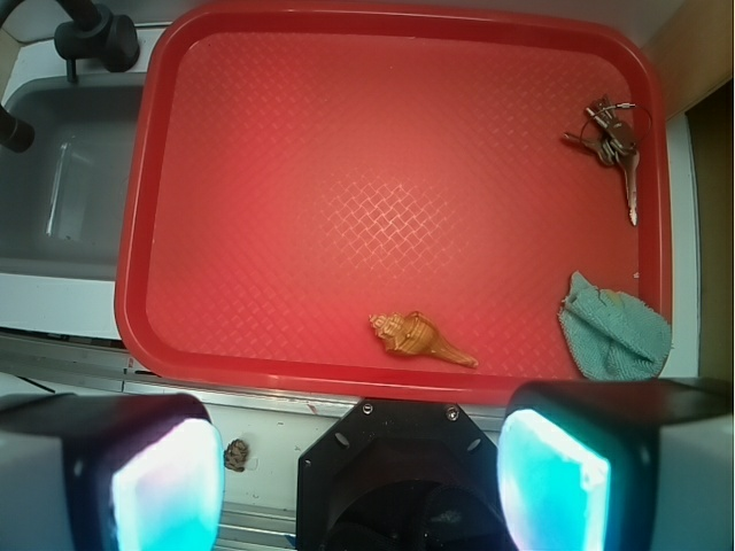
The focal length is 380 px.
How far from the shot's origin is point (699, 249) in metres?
0.275

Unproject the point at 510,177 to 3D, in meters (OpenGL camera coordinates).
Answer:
(0.125, 0.081, -0.290)

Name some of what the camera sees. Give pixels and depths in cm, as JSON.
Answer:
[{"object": "tray", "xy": [133, 229], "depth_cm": 29.4}, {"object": "keys", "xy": [611, 144], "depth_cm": 27.9}]

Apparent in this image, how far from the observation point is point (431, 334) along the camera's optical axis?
0.269m

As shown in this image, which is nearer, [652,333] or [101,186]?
[652,333]

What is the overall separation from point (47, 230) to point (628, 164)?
1.649 feet

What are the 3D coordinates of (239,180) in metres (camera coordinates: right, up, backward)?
(-0.089, 0.081, -0.304)

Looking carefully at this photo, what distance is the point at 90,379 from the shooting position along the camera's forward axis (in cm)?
31.2

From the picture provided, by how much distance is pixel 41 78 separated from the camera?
347mm

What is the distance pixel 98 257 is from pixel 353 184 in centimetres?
23.6

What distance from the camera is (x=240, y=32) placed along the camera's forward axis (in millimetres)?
320

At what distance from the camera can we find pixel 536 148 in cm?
29.1

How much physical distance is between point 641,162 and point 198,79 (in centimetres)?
37.0

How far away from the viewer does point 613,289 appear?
0.906ft

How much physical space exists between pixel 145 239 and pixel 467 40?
312 mm

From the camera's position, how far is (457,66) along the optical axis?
302mm
